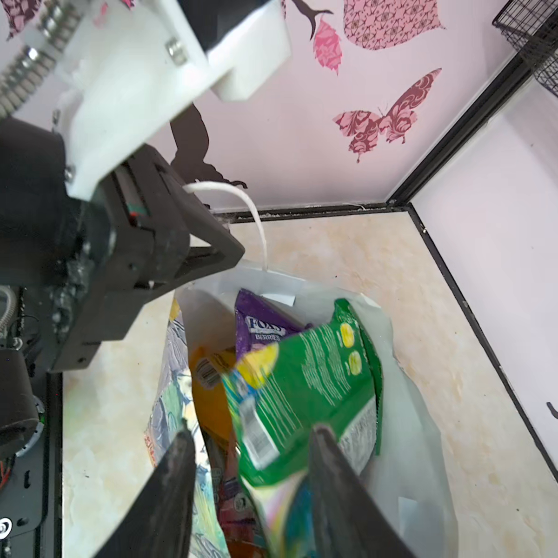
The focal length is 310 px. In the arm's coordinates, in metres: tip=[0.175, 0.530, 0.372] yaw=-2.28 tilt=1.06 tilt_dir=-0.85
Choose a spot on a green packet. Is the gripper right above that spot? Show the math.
Green packet: pixel (314, 378)
Going straight down, the gripper lands at: (172, 473)
Gap right in the picture ≈ 0.083 m
Gap up in the picture ≈ 0.051 m
Picture right, in the arm's axes = (cos(yaw), sin(yaw)) = (cos(-2.28), sin(-2.28)) = (-0.651, -0.759)
Picture up, in the arm's axes = (-sin(yaw), cos(yaw)) = (0.759, -0.651)
Move = gap right × picture right + gap up × picture up = 0.083 × (-0.651, -0.759) + 0.051 × (0.759, -0.651) = (-0.015, -0.096) m
Goal = tip + move = (0.175, 0.530) + (-0.015, -0.096) = (0.160, 0.434) m
Distance to move = √((-0.015)² + (-0.096)²) = 0.097 m
Lined up (within 0.02 m)? 0.097 ≥ 0.02, so no
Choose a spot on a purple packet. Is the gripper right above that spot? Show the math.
Purple packet: pixel (264, 326)
Going straight down, the gripper lands at: (172, 473)
Gap right in the picture ≈ 0.054 m
Gap up in the picture ≈ 0.099 m
Picture right, in the arm's axes = (cos(yaw), sin(yaw)) = (cos(-2.28), sin(-2.28)) = (-0.651, -0.759)
Picture up, in the arm's axes = (-sin(yaw), cos(yaw)) = (0.759, -0.651)
Move = gap right × picture right + gap up × picture up = 0.054 × (-0.651, -0.759) + 0.099 × (0.759, -0.651) = (0.040, -0.105) m
Goal = tip + move = (0.175, 0.530) + (0.040, -0.105) = (0.215, 0.425) m
Distance to move = √(0.040² + (-0.105)²) = 0.112 m
Lined up (within 0.02 m)? 0.112 ≥ 0.02, so no
